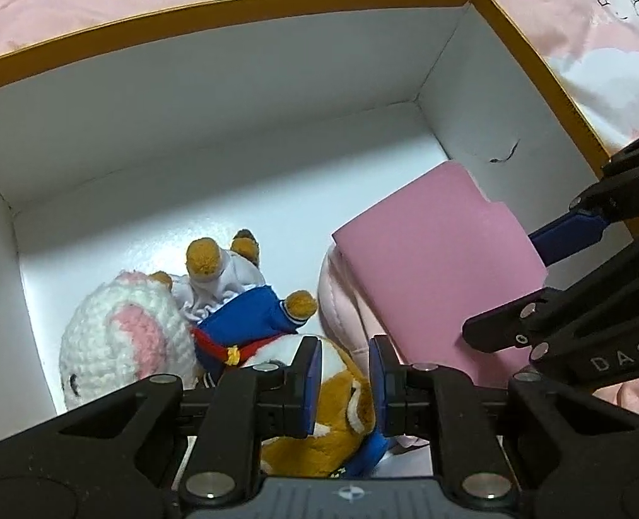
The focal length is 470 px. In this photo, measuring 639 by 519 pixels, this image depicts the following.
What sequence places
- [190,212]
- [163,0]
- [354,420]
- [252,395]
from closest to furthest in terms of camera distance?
[252,395] → [354,420] → [190,212] → [163,0]

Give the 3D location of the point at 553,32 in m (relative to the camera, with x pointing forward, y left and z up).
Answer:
(0.331, -0.195, 0.190)

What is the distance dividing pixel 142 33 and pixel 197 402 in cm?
15.4

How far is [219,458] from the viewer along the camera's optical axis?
0.070m

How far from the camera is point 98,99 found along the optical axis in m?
0.195

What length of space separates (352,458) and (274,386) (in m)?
0.091

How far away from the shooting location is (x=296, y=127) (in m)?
0.295

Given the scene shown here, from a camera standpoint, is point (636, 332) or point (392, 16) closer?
point (636, 332)

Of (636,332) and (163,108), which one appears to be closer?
(636,332)

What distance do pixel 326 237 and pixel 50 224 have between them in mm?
157

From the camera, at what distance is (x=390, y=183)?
0.959ft

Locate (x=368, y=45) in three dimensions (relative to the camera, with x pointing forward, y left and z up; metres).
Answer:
(0.247, -0.027, 0.120)

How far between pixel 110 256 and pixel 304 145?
13.5cm

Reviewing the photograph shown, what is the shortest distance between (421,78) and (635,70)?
20.8cm

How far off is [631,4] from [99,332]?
0.722 meters

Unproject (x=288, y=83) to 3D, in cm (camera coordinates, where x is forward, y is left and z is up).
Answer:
(25.0, 1.8, 9.7)

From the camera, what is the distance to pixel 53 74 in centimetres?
16.7

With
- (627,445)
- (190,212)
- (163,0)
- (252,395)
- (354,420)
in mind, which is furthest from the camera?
(163,0)

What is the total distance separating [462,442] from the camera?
7.2cm

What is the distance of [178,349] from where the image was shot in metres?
0.148

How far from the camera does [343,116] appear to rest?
30.8 centimetres

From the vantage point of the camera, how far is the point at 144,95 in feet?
0.684
